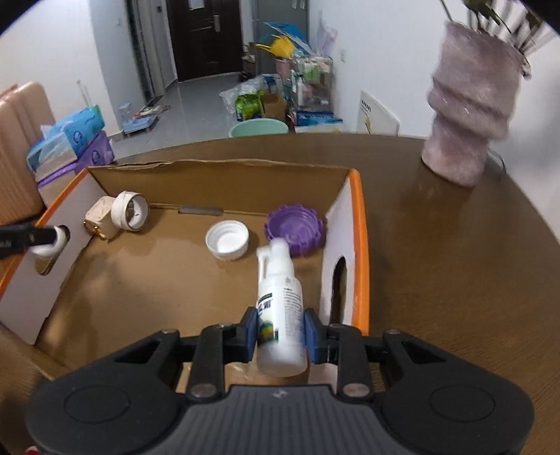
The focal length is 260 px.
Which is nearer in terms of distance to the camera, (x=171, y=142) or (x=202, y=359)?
(x=202, y=359)

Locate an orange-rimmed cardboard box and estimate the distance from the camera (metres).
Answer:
(361, 224), 0.175 metres

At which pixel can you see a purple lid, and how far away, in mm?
[296, 229], 236 mm

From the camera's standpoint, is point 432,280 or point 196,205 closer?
point 432,280

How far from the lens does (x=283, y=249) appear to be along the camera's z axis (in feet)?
0.541

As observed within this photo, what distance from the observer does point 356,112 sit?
121.1 cm

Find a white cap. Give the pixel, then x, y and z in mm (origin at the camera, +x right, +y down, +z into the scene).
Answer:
(228, 240), at (-50, -11, 238)

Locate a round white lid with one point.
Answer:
(49,245)

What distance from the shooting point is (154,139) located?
208.2 cm

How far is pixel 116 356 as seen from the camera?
6.7 cm

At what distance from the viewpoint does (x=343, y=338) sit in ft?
0.292

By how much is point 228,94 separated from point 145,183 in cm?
230.8

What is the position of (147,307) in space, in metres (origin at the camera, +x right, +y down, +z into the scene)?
(-0.123, 0.050, 0.210)

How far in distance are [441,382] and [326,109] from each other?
191.6 centimetres

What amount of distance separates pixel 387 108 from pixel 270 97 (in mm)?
1380

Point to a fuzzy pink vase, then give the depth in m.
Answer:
[469,116], 0.236 m

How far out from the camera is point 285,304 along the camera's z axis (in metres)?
0.131

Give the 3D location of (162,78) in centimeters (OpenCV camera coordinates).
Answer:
(-179.5, -260.6, 293.8)

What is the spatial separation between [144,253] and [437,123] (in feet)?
1.420

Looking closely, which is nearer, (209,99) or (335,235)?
(335,235)

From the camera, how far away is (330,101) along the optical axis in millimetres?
1611

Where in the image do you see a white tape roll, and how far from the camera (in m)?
(130,211), 0.250 m

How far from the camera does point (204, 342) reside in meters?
0.084
